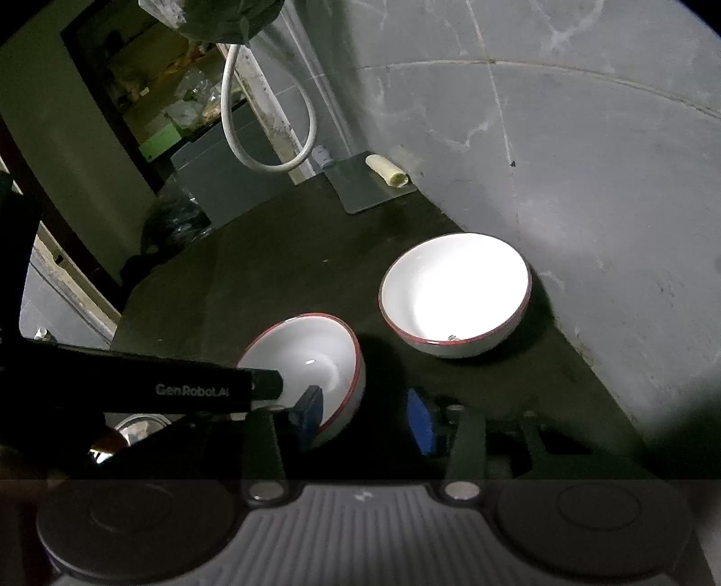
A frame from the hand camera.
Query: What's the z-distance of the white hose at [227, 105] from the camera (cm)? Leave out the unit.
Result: 48.2
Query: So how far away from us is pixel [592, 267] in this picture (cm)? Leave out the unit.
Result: 12.8
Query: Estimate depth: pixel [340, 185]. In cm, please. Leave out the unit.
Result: 41.6
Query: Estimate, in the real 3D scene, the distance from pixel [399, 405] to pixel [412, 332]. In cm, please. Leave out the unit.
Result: 4.3
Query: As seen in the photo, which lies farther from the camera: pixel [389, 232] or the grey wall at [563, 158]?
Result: pixel [389, 232]
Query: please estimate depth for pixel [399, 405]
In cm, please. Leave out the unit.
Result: 18.7
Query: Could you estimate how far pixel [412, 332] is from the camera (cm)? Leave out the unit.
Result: 18.3
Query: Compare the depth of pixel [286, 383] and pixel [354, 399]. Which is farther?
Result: pixel [286, 383]
